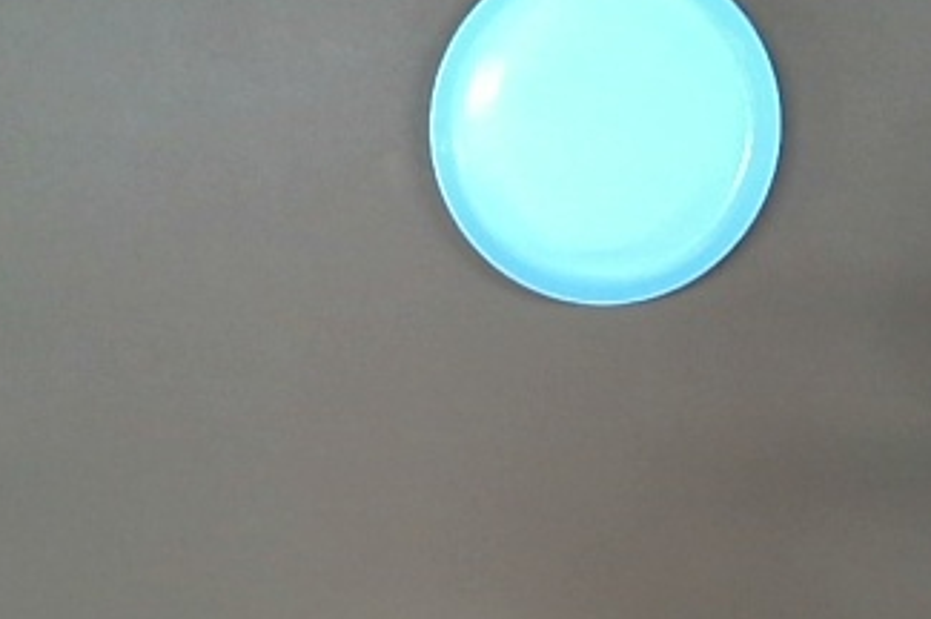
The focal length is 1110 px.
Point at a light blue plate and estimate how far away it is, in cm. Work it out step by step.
Position in the image: (603, 113)
Endpoints: (431, 127), (780, 127)
Apparent size = 780 - 431 = 349 px
Physical size ≈ 18.6 cm
Depth = focal length · physical size / apparent size = 1110 · 18.6 / 349 = 59.2 cm
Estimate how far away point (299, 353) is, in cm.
63.7
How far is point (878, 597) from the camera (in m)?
0.655
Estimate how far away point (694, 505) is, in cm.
64.7
